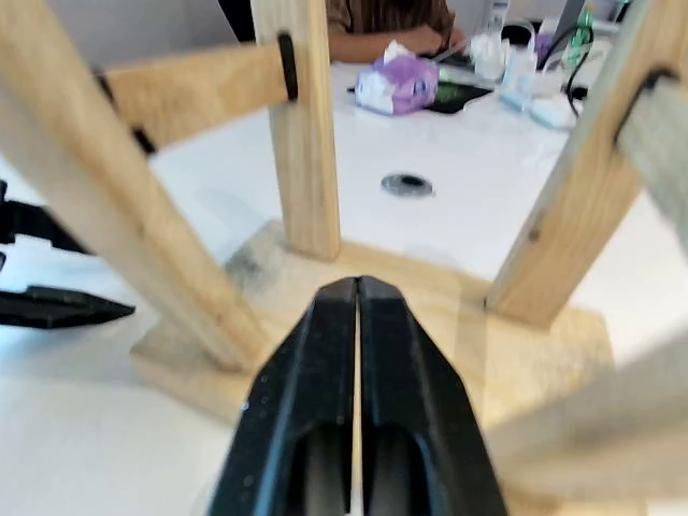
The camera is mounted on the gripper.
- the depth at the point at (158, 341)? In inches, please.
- Relative to the camera, the point at (158, 341) sits at a depth of 7.0 inches.
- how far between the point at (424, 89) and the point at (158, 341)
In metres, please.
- In the real scene, the point at (424, 89) and the point at (158, 341) are separated by 0.597 metres, point to point.
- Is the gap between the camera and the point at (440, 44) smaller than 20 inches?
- no
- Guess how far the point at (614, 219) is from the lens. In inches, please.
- From where the picture was taken, the point at (614, 219) is about 6.2 inches away.
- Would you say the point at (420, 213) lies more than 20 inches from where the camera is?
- no
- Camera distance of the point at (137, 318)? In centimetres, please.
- The point at (137, 318) sits 21.6 centimetres from the camera.
